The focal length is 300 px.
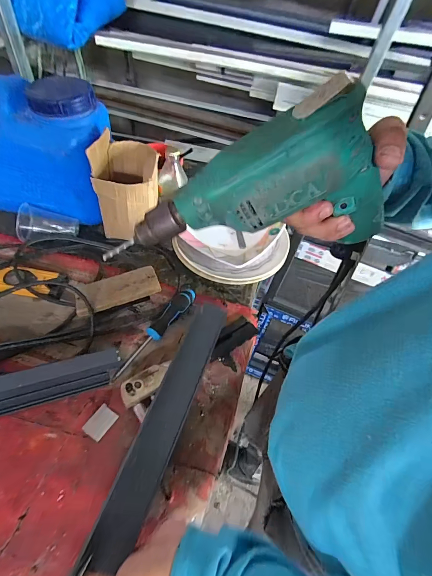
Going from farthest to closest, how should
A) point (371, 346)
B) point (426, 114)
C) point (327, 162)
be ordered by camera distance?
point (426, 114) → point (371, 346) → point (327, 162)

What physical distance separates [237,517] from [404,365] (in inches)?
42.09

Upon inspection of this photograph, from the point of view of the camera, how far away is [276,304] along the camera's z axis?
1.065 m

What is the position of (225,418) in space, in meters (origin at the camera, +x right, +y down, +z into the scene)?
(0.015, 0.204, 0.472)

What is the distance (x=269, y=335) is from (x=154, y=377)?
37.88 inches

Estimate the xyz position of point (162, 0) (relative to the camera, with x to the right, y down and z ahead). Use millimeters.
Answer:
(-180, -970, 1019)

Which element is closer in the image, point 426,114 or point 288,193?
point 288,193

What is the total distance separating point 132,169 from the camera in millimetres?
640

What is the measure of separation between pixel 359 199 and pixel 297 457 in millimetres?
239

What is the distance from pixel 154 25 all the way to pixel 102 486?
1.355 m

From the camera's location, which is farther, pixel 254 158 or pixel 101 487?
pixel 101 487

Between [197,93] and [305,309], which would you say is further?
[197,93]

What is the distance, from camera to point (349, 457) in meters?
0.222

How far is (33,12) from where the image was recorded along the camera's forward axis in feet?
2.729

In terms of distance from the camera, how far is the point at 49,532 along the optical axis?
36.1cm

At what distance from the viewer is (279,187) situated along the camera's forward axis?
214 mm

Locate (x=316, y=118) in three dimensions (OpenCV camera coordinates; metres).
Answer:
(0.064, -0.108, 0.193)

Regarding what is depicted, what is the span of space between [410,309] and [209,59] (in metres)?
0.880

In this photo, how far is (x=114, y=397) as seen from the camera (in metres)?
0.460

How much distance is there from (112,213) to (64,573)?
52.6 centimetres

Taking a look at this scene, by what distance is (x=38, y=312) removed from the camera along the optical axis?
21.27 inches

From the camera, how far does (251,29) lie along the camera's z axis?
973 millimetres

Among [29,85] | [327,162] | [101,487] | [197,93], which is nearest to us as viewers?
[327,162]
